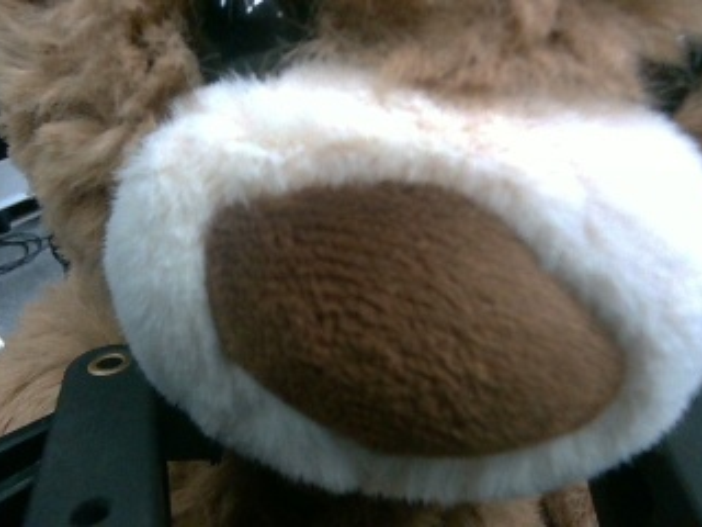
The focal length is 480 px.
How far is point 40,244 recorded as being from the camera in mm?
1744

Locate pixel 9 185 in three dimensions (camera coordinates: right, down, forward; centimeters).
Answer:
(-114.1, -26.1, 149.9)

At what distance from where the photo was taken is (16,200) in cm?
153.2

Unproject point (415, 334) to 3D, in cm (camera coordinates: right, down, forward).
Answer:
(0.6, 0.7, 4.8)

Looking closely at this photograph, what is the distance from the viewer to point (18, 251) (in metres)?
1.710

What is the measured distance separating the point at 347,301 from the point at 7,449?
0.060 metres

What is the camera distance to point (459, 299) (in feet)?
0.158

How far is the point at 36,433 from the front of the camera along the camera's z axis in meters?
0.070

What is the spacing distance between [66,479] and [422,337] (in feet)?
0.154

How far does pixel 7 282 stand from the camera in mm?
1580

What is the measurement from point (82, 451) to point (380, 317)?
4.4cm

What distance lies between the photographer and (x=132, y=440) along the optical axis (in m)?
0.062

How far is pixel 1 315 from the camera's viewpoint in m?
1.451

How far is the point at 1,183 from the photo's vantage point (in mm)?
1478

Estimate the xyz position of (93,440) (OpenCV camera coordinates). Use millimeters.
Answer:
(-35, 24, 62)
